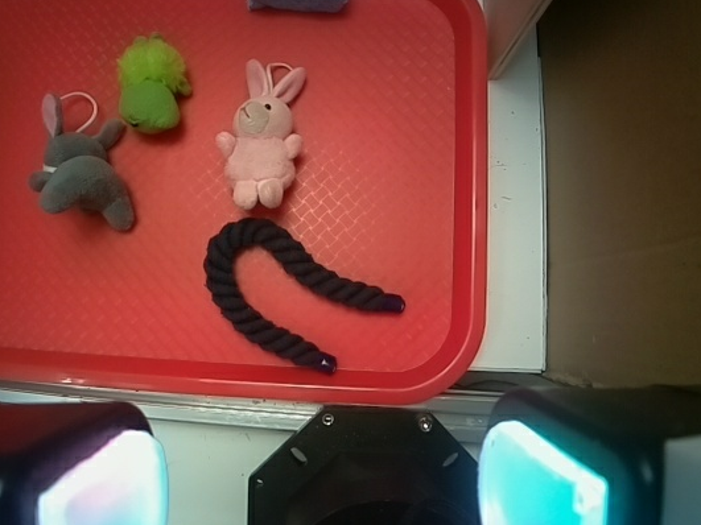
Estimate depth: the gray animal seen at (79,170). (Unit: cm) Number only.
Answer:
24.1
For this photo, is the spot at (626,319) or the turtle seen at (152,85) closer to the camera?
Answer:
spot at (626,319)
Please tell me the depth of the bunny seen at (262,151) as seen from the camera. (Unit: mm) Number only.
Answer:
262
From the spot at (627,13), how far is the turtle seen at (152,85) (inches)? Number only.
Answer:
10.6
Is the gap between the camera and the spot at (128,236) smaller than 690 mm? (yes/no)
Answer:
Yes
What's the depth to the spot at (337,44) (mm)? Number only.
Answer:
306
